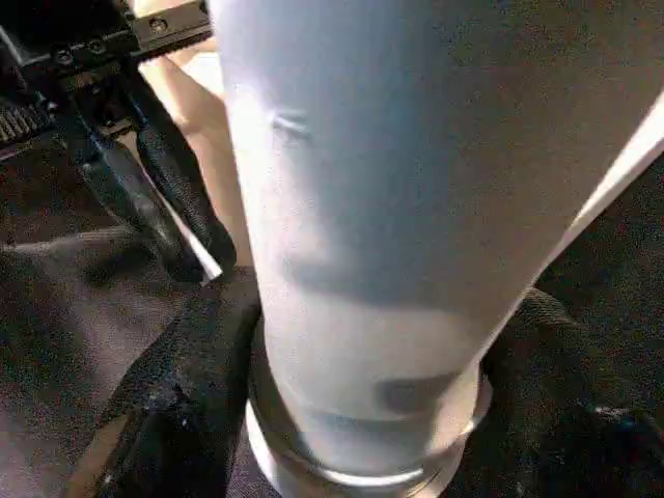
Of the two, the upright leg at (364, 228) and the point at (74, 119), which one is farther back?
point at (74, 119)
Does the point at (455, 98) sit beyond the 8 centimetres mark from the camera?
No
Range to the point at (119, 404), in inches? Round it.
3
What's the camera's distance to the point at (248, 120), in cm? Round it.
5
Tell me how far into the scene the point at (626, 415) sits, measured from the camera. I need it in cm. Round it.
6
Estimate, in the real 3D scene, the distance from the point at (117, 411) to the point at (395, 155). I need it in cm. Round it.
6
